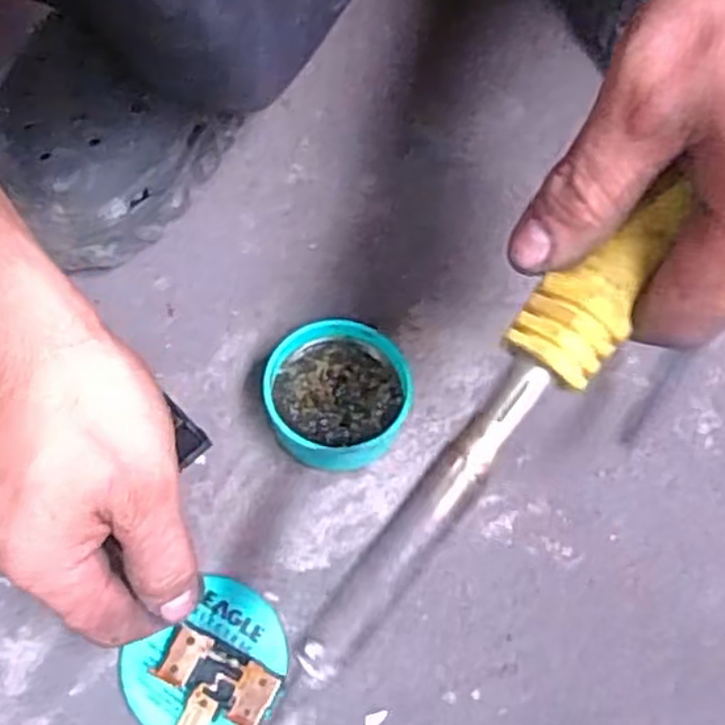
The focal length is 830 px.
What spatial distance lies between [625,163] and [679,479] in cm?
18.8

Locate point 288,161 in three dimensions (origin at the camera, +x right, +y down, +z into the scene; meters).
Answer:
(-0.039, -0.104, 0.429)

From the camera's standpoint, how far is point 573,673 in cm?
32.8

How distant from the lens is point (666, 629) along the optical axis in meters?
0.34

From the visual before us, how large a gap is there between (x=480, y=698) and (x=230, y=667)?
0.319 ft

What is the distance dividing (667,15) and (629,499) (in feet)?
0.69

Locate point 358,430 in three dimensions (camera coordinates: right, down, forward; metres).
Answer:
(-0.002, 0.029, 0.350)

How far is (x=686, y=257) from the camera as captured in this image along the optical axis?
223mm

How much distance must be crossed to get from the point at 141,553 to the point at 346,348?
136 millimetres

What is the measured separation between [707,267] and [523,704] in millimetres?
190

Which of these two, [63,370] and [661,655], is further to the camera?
[661,655]

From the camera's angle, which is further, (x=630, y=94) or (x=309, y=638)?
(x=309, y=638)

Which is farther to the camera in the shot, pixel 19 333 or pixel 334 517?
pixel 334 517

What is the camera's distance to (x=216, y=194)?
41.9cm

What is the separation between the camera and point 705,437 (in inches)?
14.63

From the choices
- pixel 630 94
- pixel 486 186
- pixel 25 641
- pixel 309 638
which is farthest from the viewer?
pixel 486 186

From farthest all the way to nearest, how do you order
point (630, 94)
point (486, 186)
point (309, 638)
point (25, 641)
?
point (486, 186)
point (25, 641)
point (309, 638)
point (630, 94)

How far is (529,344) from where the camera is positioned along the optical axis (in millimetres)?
237

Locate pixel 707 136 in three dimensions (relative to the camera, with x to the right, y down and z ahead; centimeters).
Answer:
(8.0, -5.3, 20.3)

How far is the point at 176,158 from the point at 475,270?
151mm

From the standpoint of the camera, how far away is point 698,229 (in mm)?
218

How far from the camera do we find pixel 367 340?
14.01 inches

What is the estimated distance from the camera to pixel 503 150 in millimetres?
440
